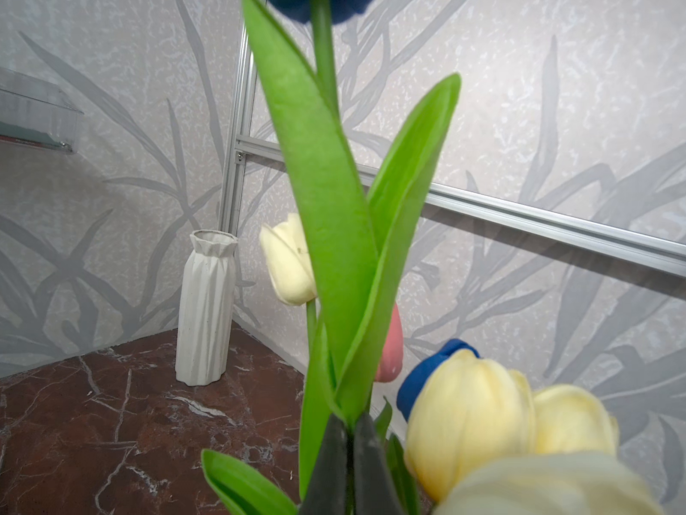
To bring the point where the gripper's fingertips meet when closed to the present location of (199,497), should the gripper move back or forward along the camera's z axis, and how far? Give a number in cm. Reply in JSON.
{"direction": "forward", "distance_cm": 24.9}

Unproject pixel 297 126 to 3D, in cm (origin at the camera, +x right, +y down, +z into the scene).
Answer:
(-1.1, -3.0, 7.1)

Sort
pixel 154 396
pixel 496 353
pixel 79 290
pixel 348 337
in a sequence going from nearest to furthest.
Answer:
pixel 348 337, pixel 496 353, pixel 154 396, pixel 79 290

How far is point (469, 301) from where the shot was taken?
1.444 feet

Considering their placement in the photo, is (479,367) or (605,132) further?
(605,132)

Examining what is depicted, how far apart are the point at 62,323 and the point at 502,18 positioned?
33.53 inches

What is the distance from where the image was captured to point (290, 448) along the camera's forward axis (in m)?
0.428

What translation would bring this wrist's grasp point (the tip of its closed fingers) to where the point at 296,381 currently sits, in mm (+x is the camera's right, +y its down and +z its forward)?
(-90, 175, 468)

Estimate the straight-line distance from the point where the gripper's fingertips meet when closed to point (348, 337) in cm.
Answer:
3.3

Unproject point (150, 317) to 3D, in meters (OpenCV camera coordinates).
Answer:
(-0.439, 0.129, 0.663)

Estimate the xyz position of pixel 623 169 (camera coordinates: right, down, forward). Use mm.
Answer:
(326, -96, 333)

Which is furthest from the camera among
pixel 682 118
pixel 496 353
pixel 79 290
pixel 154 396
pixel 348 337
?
pixel 79 290

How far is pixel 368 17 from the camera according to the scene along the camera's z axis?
49.4 centimetres

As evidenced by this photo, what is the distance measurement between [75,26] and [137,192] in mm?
241

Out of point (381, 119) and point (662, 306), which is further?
point (381, 119)

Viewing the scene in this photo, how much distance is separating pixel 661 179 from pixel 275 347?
0.681m

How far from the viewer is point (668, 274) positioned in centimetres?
29.4

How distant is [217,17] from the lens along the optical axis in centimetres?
57.9

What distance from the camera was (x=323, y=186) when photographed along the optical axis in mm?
73

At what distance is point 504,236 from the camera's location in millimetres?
407

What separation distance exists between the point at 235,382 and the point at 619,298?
580 mm

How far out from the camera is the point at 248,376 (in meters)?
0.545

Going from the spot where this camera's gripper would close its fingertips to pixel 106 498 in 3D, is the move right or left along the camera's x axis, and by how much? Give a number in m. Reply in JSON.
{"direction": "left", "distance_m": 0.262}

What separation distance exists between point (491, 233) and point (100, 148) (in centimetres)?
65.3

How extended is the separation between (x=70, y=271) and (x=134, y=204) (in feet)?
0.504

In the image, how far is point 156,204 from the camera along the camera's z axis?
0.598 meters

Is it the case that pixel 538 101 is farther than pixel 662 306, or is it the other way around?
pixel 538 101
